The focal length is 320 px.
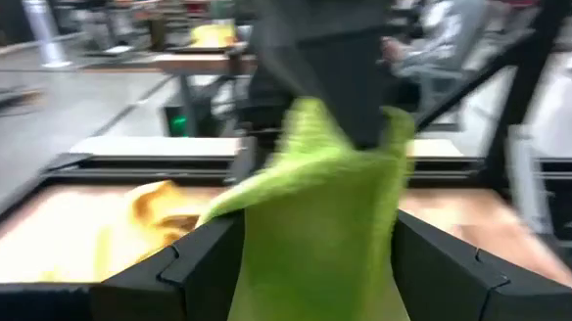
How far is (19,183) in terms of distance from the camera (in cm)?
215.6

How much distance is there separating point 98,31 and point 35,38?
33.19 inches

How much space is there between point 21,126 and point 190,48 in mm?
2525

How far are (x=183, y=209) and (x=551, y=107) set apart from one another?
3639 mm

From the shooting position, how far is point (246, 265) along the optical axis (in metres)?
0.108

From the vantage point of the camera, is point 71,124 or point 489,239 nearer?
point 489,239

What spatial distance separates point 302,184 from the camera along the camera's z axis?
0.098 meters

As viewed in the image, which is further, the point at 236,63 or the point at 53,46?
the point at 53,46

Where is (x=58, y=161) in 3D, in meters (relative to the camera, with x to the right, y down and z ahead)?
(-0.399, 0.003, 0.558)

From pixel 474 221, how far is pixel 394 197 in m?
0.410

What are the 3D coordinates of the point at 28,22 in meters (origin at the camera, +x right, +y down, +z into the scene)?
(-3.628, -1.954, 4.548)

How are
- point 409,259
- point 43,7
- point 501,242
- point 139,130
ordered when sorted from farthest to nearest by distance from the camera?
point 43,7
point 139,130
point 501,242
point 409,259

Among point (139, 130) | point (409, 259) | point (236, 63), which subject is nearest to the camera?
point (409, 259)

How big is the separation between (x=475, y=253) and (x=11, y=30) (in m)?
6.003

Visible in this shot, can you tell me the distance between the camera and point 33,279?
36.4 centimetres

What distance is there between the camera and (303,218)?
10.3 cm

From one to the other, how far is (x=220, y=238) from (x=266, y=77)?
416 mm

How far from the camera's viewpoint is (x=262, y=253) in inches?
4.20

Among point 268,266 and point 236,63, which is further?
point 236,63

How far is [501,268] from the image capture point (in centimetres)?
6.4

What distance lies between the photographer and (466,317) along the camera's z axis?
0.208 ft

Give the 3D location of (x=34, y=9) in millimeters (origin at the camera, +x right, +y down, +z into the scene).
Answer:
(-3434, -2067, 4408)

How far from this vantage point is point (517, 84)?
0.410 metres
